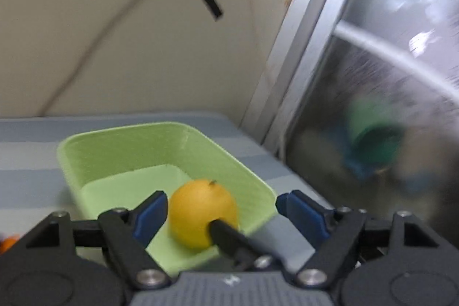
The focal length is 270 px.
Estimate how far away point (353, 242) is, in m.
0.074
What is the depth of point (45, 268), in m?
0.053
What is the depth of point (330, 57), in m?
0.505
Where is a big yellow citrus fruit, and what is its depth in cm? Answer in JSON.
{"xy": [201, 201], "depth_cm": 22.0}
